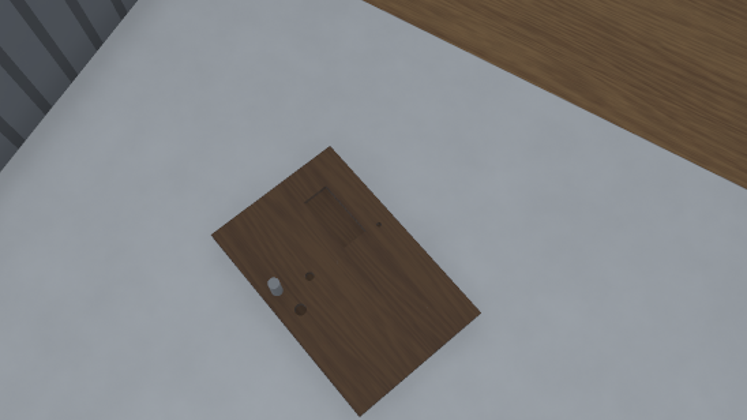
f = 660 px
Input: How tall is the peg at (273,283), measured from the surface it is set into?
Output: 0.026 meters.
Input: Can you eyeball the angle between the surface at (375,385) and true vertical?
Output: 90°.
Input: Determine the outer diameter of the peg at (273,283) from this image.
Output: 0.010 meters.
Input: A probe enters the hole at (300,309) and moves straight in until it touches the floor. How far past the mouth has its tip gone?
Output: 0.008 meters.
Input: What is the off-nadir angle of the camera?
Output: 22°.
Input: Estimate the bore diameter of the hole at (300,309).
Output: 0.011 meters.
